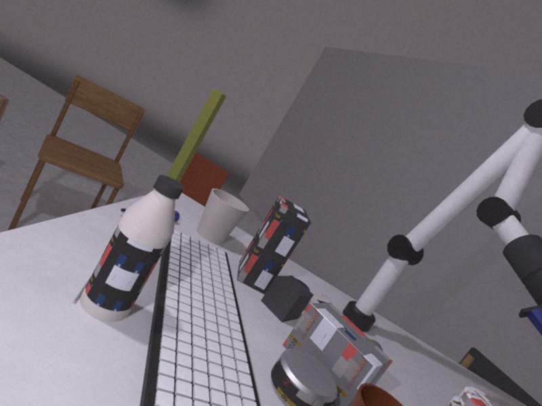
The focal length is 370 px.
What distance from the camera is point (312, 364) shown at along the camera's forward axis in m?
0.490

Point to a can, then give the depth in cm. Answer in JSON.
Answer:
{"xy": [303, 379], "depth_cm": 44.6}

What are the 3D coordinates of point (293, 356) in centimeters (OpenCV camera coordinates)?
(2.9, 20.2, 48.0)

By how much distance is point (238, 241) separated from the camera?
0.880 m

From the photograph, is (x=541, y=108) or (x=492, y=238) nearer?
(x=541, y=108)

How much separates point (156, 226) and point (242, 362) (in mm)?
198

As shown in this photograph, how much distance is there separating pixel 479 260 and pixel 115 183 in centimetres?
244.2

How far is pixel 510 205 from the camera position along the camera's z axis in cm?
64.7

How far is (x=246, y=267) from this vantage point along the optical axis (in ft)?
2.219

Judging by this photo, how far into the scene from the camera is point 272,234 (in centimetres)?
66.3

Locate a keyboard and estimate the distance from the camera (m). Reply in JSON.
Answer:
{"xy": [196, 332], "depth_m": 0.447}

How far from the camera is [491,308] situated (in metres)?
2.400

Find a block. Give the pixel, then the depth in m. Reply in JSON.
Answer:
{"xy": [286, 298], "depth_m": 0.630}

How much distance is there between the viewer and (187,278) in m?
0.552

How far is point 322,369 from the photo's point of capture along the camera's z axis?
1.619 ft

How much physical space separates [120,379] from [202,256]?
1.018 feet

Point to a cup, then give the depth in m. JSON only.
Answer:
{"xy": [220, 216], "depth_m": 0.757}

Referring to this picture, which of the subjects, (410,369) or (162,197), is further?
(410,369)

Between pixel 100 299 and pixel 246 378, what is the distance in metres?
0.186

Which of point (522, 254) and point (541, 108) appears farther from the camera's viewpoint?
point (541, 108)

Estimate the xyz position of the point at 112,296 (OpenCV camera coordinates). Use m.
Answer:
(-0.172, 0.102, 0.397)
